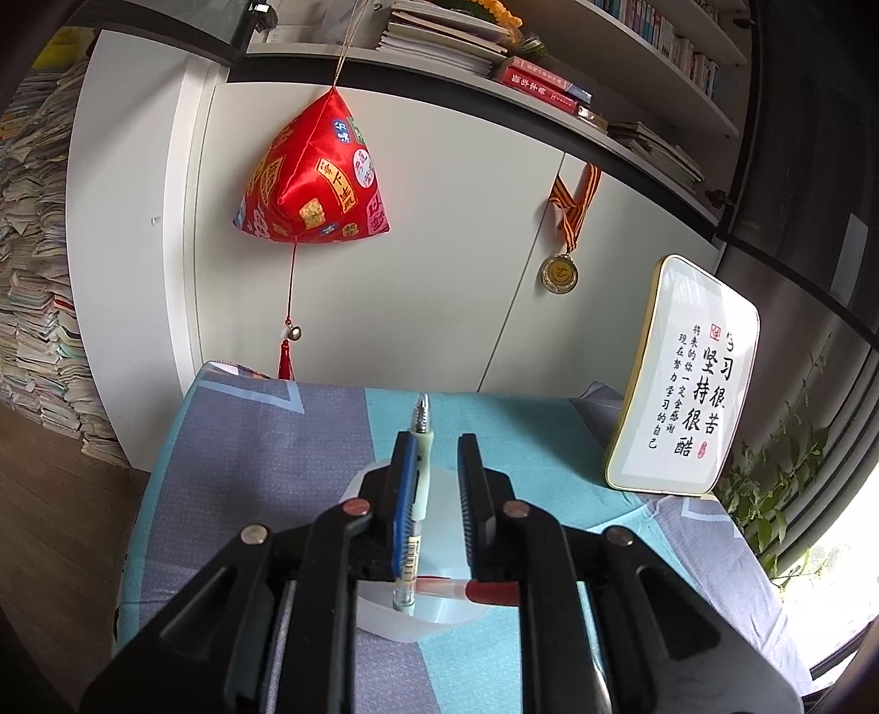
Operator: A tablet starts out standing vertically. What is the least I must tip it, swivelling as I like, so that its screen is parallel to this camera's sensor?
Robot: ~30 deg
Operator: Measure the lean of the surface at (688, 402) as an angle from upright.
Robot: ~25 deg
